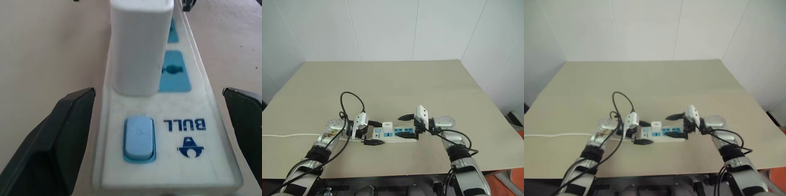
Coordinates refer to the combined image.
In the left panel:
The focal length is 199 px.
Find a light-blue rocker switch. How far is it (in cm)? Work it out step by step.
Location: (138, 138)
Opposite edges: (139, 116), (139, 162)
Span in the image = 162 - 116 = 46 px
Real span ≈ 2.0 cm
Depth = focal length × real span / span in the image = 199 × 2.0 / 46 = 8.7 cm
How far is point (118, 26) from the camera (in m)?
0.077
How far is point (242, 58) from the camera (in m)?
0.170
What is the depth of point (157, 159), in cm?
7.9
